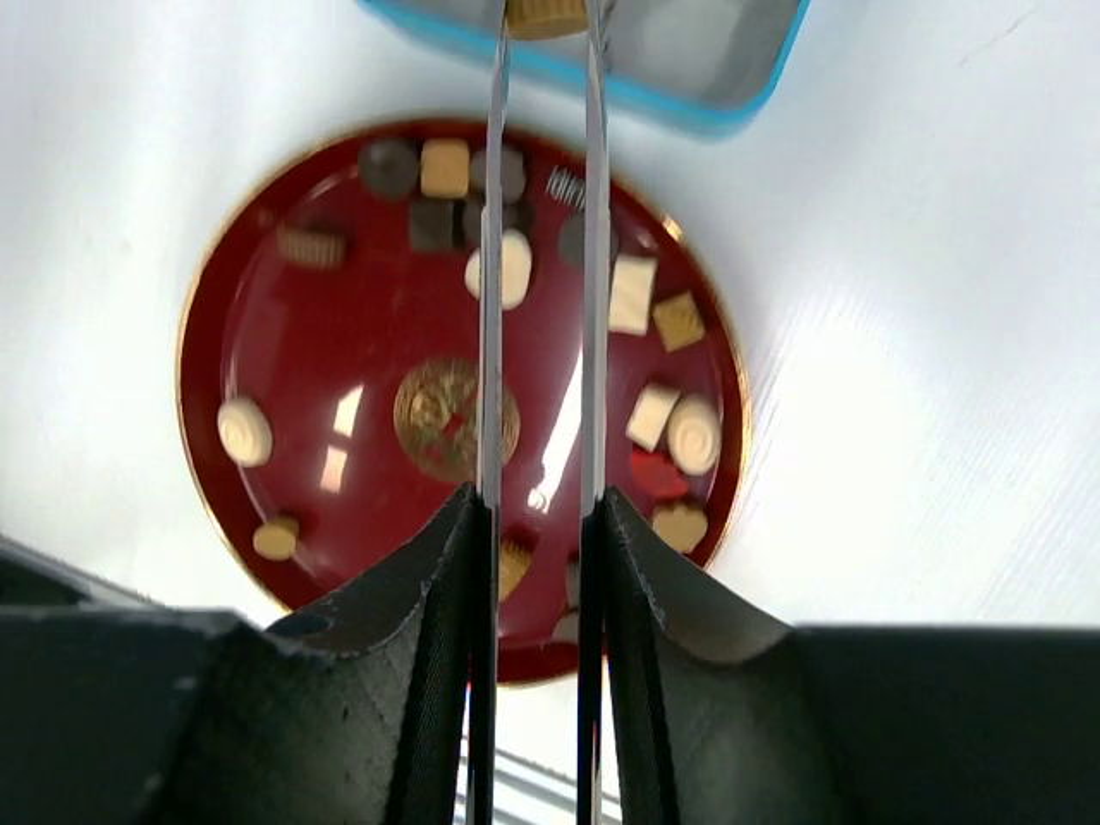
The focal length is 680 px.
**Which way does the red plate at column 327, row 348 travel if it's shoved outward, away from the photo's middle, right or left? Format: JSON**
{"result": "left"}

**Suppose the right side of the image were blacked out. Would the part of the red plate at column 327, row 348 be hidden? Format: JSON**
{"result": "no"}

